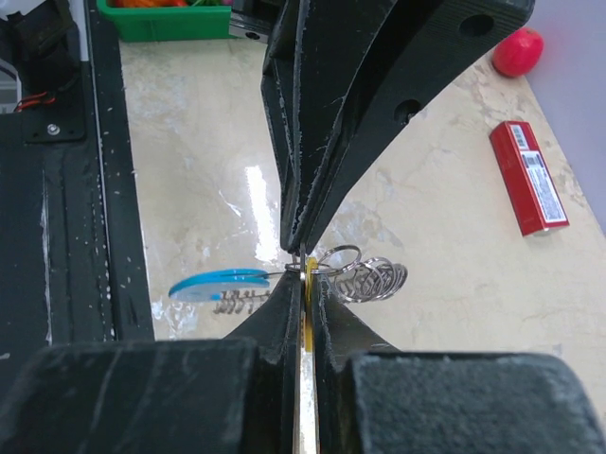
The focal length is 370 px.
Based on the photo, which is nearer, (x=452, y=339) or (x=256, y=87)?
(x=452, y=339)

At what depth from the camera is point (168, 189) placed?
0.49m

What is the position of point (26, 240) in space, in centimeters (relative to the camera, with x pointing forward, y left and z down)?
(42.4, 32.8, 0.9)

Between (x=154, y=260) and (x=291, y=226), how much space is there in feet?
1.16

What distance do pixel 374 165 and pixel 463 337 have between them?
0.28 metres

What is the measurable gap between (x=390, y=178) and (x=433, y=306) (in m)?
0.20

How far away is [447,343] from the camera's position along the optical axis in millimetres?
493

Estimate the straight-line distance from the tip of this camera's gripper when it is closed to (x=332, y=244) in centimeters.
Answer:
36.0

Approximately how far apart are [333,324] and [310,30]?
0.07 m

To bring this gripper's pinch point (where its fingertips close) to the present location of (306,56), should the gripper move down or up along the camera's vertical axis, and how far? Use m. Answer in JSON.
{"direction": "up", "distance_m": 0.066}

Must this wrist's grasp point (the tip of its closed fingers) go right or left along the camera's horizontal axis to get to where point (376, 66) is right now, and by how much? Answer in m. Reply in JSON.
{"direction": "right", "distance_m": 0.020}

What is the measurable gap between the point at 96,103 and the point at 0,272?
251 mm

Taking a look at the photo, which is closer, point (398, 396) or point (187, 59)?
point (398, 396)

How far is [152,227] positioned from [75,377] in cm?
47.0

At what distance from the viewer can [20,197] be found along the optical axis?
43.9cm

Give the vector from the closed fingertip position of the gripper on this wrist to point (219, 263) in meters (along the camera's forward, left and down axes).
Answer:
(0.319, 0.113, 0.021)

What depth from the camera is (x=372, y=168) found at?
0.56 meters

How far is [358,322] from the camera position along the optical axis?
0.09 m

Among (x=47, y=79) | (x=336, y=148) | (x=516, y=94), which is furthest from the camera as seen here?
(x=516, y=94)

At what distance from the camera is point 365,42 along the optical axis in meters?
0.09

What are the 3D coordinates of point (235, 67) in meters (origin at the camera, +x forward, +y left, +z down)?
(0.573, 0.116, -0.256)

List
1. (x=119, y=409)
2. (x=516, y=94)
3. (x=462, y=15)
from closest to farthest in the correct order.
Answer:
(x=119, y=409), (x=462, y=15), (x=516, y=94)

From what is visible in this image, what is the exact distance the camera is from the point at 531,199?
0.56 metres

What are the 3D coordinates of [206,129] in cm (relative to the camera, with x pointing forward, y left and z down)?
(52.8, 14.7, -14.7)

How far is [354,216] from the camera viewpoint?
1.734 ft

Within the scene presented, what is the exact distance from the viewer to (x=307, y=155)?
0.420ft

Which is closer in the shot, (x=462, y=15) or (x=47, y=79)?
(x=462, y=15)
